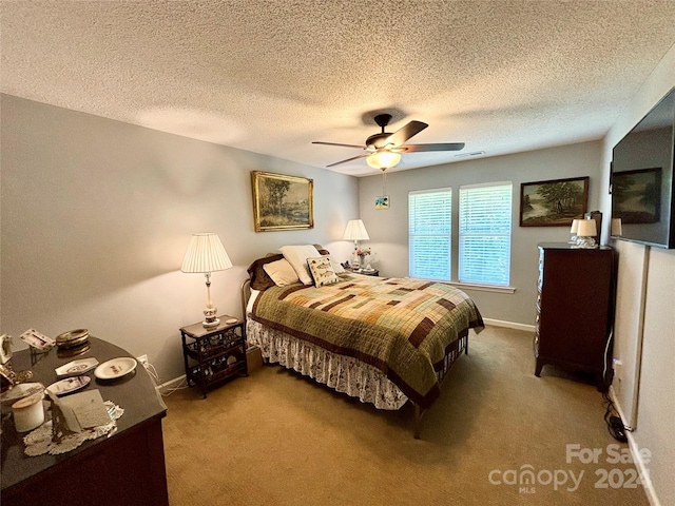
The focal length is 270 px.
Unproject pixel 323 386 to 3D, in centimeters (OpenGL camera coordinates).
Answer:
(-13, -125, -254)

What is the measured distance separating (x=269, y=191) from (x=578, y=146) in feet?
12.3

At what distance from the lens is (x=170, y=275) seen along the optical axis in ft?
8.50

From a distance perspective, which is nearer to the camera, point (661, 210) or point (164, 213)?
point (661, 210)

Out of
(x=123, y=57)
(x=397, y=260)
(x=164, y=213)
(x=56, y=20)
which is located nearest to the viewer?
(x=56, y=20)

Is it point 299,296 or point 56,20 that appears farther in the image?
point 299,296

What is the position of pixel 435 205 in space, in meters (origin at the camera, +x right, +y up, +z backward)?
(1.54, 0.76, -4.27)

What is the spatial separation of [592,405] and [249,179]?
12.8 feet

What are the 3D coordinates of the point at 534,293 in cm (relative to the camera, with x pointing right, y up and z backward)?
(259, -53, -355)

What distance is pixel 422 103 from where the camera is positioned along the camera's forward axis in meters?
2.06

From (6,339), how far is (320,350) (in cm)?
187

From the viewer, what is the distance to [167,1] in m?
1.08

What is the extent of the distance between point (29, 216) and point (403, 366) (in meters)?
2.78

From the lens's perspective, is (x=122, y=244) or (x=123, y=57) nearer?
(x=123, y=57)

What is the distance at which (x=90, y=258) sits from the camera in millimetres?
2113

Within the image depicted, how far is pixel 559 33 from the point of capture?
1.31 meters

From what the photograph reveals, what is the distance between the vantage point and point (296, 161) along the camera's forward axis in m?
3.80

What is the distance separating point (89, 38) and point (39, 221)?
53.6 inches

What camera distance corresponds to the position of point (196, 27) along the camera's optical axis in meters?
1.23

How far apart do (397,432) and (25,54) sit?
3.11 meters

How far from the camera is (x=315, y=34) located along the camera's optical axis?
1.29 metres

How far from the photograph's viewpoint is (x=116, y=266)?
2.25 metres

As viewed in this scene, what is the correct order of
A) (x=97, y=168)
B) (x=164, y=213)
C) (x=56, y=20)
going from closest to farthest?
(x=56, y=20), (x=97, y=168), (x=164, y=213)
